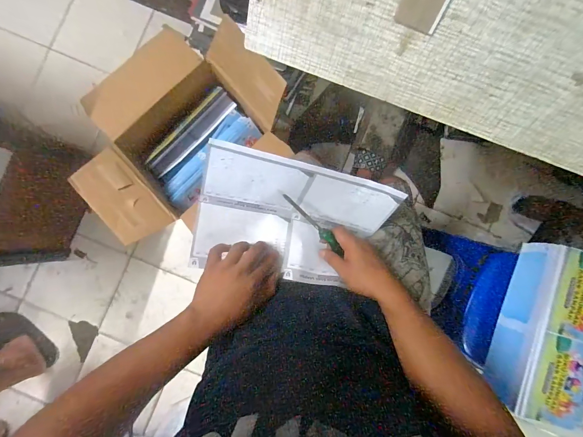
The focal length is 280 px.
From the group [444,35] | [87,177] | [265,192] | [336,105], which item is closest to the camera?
[444,35]

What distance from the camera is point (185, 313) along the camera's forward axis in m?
0.368

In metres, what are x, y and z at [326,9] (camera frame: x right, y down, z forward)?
(0.038, -0.225, 0.299)

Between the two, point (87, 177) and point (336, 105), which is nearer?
point (87, 177)

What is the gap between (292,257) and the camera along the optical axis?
453 mm

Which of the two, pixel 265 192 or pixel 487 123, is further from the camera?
pixel 265 192

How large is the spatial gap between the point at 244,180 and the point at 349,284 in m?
0.220

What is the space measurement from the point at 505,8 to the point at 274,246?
391mm

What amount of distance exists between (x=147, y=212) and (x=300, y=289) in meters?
0.449

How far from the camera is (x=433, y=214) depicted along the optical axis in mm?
1014

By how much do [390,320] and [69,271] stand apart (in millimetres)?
1147

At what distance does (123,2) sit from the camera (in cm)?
107.8

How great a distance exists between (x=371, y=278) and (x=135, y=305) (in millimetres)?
946

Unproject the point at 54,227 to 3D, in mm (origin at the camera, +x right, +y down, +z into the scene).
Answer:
(-811, 30, 953)

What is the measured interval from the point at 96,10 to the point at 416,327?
1.505 meters

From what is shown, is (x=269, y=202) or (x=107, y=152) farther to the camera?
(x=107, y=152)

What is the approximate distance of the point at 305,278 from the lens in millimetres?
443

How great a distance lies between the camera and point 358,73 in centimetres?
33.1

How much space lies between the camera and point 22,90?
1.093 metres

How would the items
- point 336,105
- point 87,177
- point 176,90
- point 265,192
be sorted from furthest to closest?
point 336,105 → point 176,90 → point 87,177 → point 265,192

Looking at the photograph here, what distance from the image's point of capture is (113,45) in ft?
3.533

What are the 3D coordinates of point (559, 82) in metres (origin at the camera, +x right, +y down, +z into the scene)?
(0.279, -0.141, 0.289)

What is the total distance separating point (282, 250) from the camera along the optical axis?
45.8 centimetres
